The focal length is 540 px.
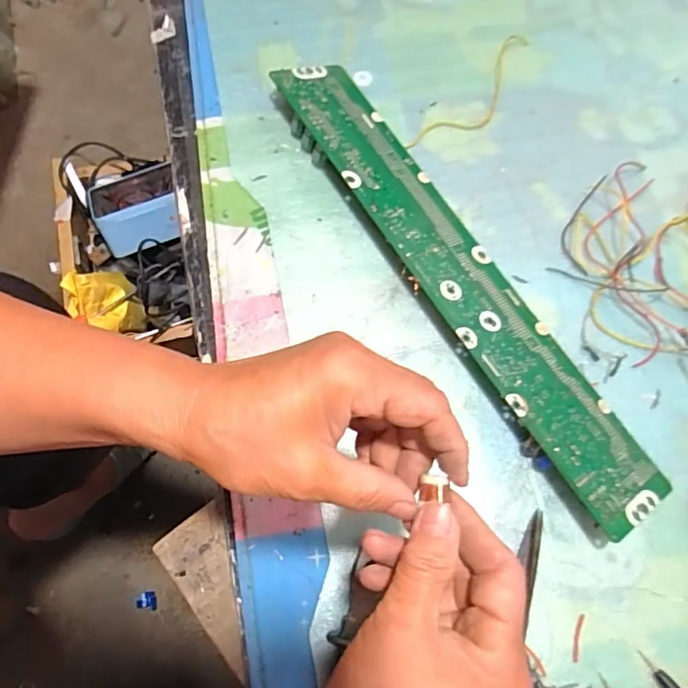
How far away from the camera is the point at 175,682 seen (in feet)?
2.024

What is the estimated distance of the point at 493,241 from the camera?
51.4cm

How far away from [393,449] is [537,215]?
353 mm

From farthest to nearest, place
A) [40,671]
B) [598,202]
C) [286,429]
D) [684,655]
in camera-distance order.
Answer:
[40,671]
[598,202]
[684,655]
[286,429]

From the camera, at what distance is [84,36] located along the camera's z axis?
3.219 feet

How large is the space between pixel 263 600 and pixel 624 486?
0.948 feet

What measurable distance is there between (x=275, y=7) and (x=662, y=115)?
42.7cm

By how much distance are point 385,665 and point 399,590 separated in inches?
1.08

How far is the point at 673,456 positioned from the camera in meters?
0.443

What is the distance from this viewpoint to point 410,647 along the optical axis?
20.5 centimetres

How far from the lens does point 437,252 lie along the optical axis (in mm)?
481

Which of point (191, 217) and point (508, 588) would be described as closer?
point (508, 588)

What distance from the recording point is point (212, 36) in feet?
1.960

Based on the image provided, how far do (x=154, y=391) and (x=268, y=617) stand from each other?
245mm

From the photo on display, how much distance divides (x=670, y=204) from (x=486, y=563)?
0.454 m

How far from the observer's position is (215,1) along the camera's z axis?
0.614 metres

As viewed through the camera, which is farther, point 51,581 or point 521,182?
point 51,581

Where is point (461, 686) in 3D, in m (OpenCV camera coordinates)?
(0.045, 0.130, 0.201)

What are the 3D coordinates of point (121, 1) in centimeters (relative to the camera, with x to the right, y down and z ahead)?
(-40.5, -62.3, 102.4)

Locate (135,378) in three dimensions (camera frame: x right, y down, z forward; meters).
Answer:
(-0.092, 0.016, 0.239)

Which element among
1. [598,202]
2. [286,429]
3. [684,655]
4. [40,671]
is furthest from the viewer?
[40,671]

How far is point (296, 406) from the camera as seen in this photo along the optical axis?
221mm

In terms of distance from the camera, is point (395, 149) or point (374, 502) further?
point (395, 149)
